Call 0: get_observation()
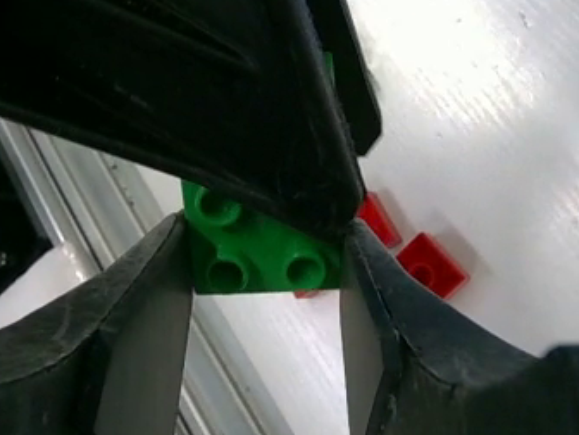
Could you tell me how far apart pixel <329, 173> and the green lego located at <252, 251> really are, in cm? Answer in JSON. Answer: {"estimate_cm": 2.8}
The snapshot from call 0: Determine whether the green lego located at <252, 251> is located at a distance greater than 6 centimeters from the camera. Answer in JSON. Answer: {"estimate": true}
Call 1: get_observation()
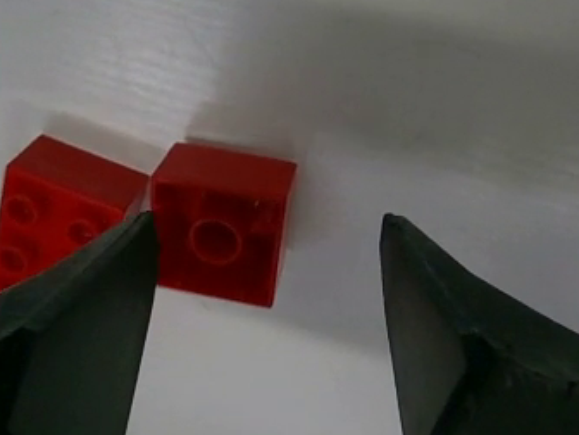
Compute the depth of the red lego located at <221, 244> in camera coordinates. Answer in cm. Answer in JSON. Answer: {"estimate_cm": 16.4}
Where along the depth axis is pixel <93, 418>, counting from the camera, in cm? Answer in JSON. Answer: {"estimate_cm": 10.8}
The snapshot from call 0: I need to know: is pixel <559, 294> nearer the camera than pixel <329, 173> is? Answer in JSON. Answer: {"estimate": false}
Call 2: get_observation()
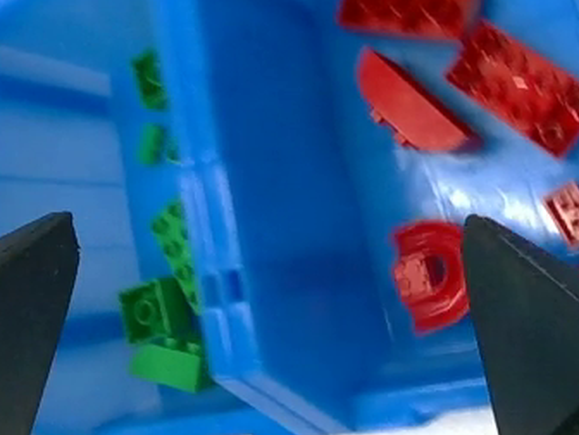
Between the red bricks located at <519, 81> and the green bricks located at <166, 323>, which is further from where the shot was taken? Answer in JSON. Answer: {"estimate": "green bricks"}
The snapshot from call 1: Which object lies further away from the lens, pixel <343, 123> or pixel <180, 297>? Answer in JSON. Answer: {"estimate": "pixel <180, 297>"}
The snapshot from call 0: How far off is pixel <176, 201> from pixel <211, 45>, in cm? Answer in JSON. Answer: {"estimate_cm": 33.2}
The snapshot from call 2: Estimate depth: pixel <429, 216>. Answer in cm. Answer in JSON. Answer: {"estimate_cm": 32.2}
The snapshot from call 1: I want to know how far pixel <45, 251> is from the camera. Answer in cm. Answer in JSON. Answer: {"estimate_cm": 17.5}
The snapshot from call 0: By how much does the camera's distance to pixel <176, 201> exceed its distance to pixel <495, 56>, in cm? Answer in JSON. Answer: {"estimate_cm": 8.1}
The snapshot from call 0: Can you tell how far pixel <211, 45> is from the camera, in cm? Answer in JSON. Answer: {"estimate_cm": 10.8}
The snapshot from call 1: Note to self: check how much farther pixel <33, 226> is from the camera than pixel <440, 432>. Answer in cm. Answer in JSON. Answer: {"estimate_cm": 7.9}
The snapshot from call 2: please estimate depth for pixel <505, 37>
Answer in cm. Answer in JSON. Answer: {"estimate_cm": 28.4}
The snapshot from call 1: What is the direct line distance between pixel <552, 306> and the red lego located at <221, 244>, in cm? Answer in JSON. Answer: {"estimate_cm": 9.0}
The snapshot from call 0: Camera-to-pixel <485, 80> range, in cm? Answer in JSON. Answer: {"estimate_cm": 35.5}
